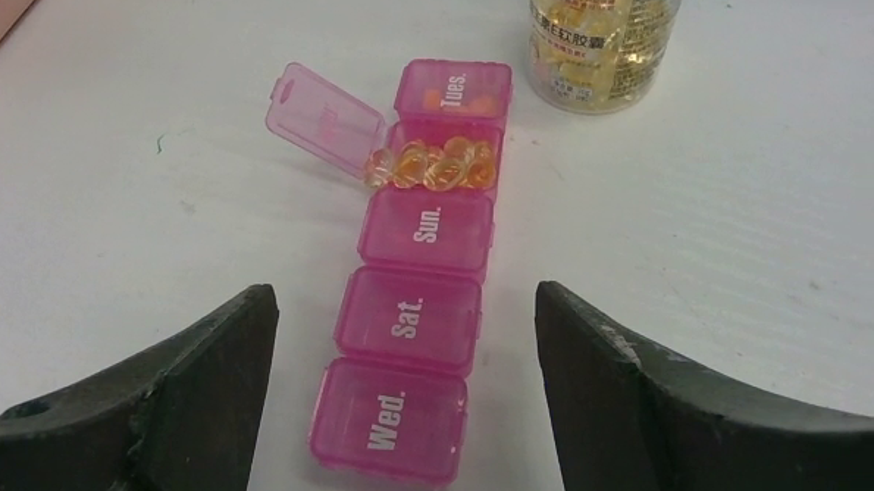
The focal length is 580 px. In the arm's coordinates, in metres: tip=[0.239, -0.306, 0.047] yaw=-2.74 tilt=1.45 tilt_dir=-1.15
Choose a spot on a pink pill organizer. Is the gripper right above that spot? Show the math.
Pink pill organizer: pixel (389, 419)
Where the gripper would land: (411, 314)
Gap right in the picture ≈ -0.005 m
Gap up in the picture ≈ -0.028 m
Picture right, in the arm's axes = (cos(yaw), sin(yaw)) = (cos(-2.74), sin(-2.74)) = (-0.920, -0.391)
Picture up, in the arm's axes = (-sin(yaw), cos(yaw)) = (0.391, -0.920)
Move = gap right * picture right + gap up * picture up = -0.005 * (-0.920, -0.391) + (-0.028) * (0.391, -0.920) = (-0.006, 0.028) m
Target = tip + move = (0.239, -0.306) + (-0.006, 0.028) = (0.233, -0.278) m
Distance to move = sqrt((-0.006)^2 + 0.028^2) = 0.029 m
Lined up (within 0.02 m)? 0.029 >= 0.02, so no
